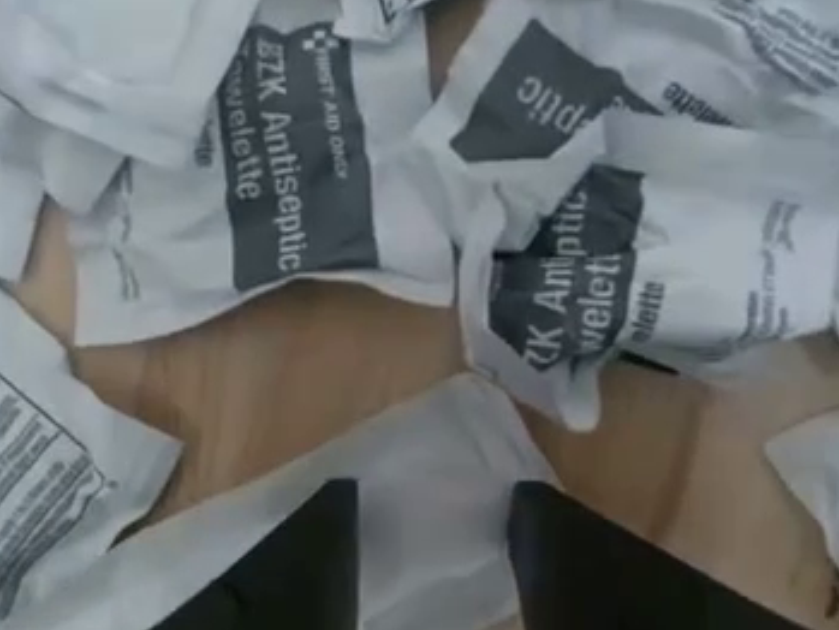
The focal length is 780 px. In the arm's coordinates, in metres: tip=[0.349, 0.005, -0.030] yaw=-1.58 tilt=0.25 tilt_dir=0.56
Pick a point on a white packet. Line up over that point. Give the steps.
White packet: at (388, 520)
Where the gripper would land: (440, 509)
Gap right in the image ≈ -0.006 m
Gap up in the image ≈ 0.003 m
Image right, in the arm's axes = (cos(yaw), sin(yaw)) = (cos(-1.58), sin(-1.58)) = (-0.009, -1.000)
Image up, in the arm's axes = (-sin(yaw), cos(yaw)) = (1.000, -0.009)
Move = gap right × image right + gap up × image up = -0.006 × (-0.009, -1.000) + 0.003 × (1.000, -0.009) = (0.003, 0.006) m
Target = tip + move = (0.349, 0.005) + (0.003, 0.006) = (0.352, 0.011) m
Distance to move = √(0.003² + 0.006²) = 0.007 m
Lined up before moving (within 0.02 m)? 0.007 < 0.02, so yes
